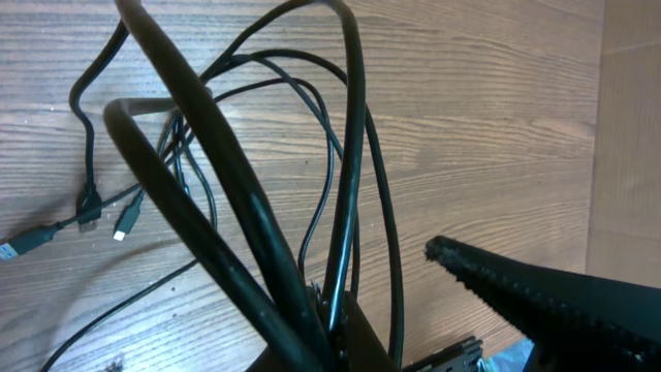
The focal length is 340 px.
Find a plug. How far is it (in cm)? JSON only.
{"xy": [88, 203], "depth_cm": 27.9}
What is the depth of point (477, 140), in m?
0.530
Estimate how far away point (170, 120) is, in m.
0.305
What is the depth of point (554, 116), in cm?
63.8
